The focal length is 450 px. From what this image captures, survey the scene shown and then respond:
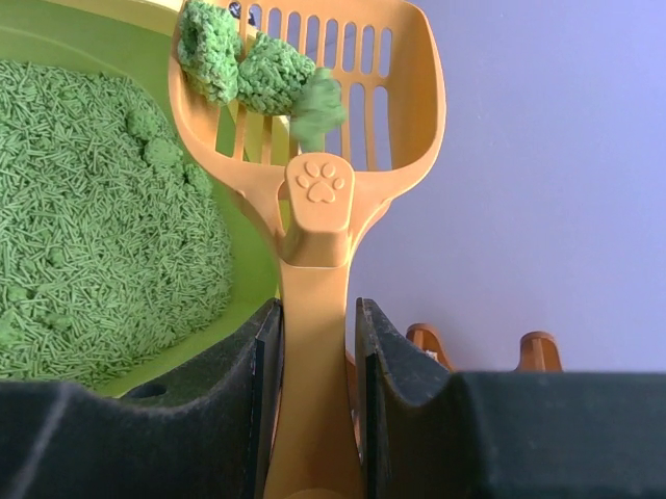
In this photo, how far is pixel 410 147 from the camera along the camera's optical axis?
6.98 inches

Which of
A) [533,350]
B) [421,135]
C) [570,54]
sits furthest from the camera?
[570,54]

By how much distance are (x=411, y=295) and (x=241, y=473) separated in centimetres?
60.8

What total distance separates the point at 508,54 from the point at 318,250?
580mm

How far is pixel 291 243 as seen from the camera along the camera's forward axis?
0.416ft

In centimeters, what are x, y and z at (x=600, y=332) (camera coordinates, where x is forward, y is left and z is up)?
(58.2, -35.3, -10.9)

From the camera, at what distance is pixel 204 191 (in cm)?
43.8

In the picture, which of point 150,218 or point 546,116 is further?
point 546,116

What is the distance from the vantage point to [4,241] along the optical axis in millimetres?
295

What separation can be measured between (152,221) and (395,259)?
37.6cm

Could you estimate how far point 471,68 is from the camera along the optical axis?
1.994 ft

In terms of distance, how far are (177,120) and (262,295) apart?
31.4cm

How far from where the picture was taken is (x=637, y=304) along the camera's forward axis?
564 mm

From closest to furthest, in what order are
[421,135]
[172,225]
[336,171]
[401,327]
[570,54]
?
1. [336,171]
2. [421,135]
3. [172,225]
4. [570,54]
5. [401,327]

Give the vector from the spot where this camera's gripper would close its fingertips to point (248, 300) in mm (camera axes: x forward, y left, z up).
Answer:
(305, 80, -33)

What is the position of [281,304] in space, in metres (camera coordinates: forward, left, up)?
(0.134, 0.015, -0.016)

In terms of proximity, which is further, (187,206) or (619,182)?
(619,182)

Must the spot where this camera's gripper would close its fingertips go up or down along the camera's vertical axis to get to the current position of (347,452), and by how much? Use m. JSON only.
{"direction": "down", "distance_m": 0.032}

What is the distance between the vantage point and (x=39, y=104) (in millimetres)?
331

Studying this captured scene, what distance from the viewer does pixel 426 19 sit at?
19.4 cm

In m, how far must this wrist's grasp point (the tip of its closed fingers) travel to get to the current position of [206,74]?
0.09

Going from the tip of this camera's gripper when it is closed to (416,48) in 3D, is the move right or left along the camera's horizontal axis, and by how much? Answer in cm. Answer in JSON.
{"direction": "right", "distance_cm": 4.1}

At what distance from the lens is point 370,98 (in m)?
0.19

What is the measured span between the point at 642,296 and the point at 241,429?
63.4 centimetres

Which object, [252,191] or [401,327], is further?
[401,327]

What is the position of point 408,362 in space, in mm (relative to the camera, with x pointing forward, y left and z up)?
(89, -15, -22)

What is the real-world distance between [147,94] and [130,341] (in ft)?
0.75
